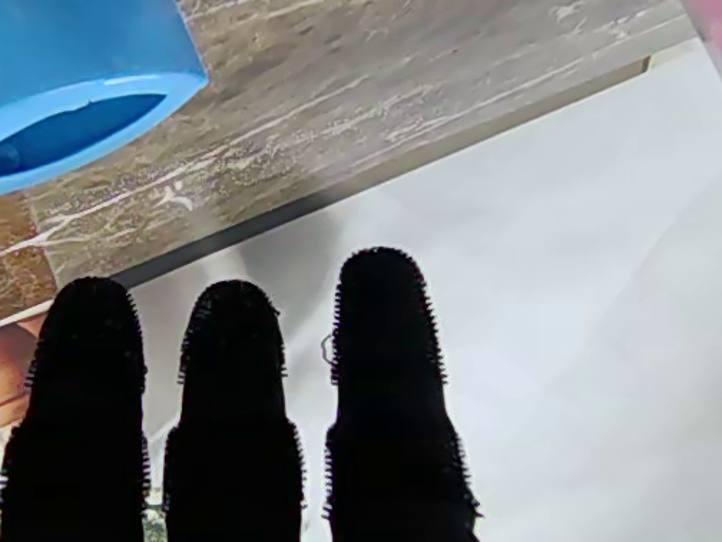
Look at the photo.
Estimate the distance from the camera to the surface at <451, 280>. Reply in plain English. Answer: The depth of the surface at <451, 280> is 654 mm.
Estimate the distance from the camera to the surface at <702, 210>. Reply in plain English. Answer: The depth of the surface at <702, 210> is 692 mm.
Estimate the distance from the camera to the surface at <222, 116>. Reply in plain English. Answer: The depth of the surface at <222, 116> is 289 mm.
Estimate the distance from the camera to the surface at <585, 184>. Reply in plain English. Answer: The depth of the surface at <585, 184> is 680 mm.
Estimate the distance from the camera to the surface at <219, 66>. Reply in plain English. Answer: The depth of the surface at <219, 66> is 240 mm.
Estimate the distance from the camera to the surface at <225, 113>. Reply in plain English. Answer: The depth of the surface at <225, 113> is 287 mm.
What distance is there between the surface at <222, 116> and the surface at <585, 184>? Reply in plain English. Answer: The straight-line distance between the surface at <222, 116> and the surface at <585, 184> is 455 mm.
